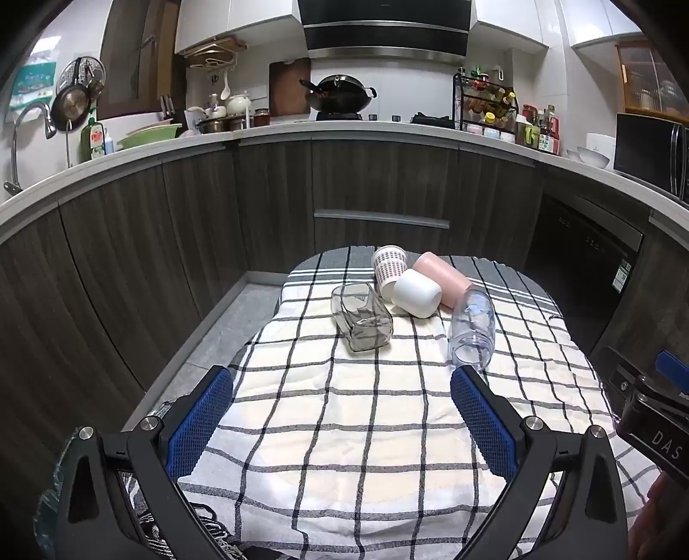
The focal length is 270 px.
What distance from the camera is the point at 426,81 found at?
1.123 metres

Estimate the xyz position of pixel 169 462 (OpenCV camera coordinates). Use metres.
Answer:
(-0.050, 0.050, 0.053)

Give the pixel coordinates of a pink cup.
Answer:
(446, 276)

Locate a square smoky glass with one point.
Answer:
(362, 321)

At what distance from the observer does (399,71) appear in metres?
1.123

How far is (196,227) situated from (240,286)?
18.94 inches

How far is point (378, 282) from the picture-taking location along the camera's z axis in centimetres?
46.9

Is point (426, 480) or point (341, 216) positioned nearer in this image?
point (426, 480)

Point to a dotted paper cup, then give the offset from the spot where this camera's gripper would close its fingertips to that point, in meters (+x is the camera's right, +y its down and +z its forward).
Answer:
(389, 269), offset (0.085, -0.073, 0.330)

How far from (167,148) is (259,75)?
1090 mm

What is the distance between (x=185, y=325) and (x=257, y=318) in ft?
1.188

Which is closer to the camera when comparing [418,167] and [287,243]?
[418,167]

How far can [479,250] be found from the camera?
1.071m

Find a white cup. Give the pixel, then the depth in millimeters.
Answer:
(416, 295), 405 millimeters

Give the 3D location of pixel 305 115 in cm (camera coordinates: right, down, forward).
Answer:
(-21.9, -107.2, 134.4)

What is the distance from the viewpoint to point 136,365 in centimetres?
63.6

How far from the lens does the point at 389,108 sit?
4.165 feet

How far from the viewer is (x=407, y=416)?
0.903 feet

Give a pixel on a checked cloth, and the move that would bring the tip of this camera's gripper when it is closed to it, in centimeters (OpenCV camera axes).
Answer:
(345, 409), offset (0.4, 10.2, 15.4)

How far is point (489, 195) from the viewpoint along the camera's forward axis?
36.63 inches

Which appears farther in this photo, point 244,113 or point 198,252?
point 244,113

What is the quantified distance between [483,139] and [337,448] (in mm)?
1088
